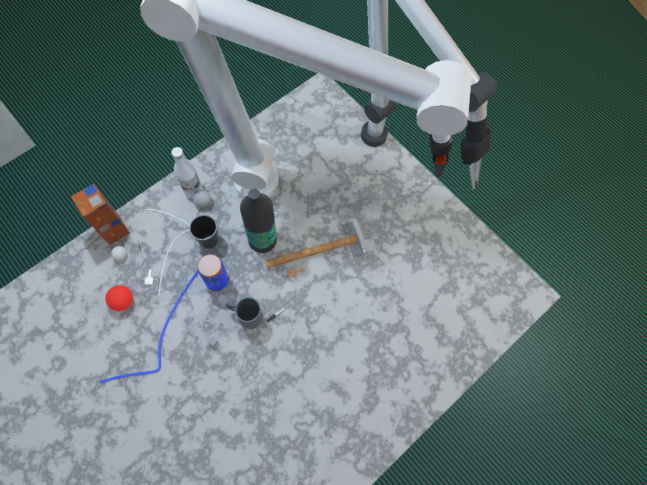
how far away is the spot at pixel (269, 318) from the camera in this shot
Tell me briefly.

1.51 meters or so.

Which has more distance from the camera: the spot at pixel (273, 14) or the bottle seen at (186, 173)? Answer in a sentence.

The more distant is the bottle seen at (186, 173).

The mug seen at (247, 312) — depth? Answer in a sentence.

That's 1.52 meters.

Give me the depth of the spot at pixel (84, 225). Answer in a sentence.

It's roughly 2.53 meters from the lens.

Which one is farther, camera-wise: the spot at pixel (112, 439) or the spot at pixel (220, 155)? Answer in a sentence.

That would be the spot at pixel (220, 155).

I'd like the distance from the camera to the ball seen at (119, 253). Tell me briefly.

Approximately 1.53 meters.

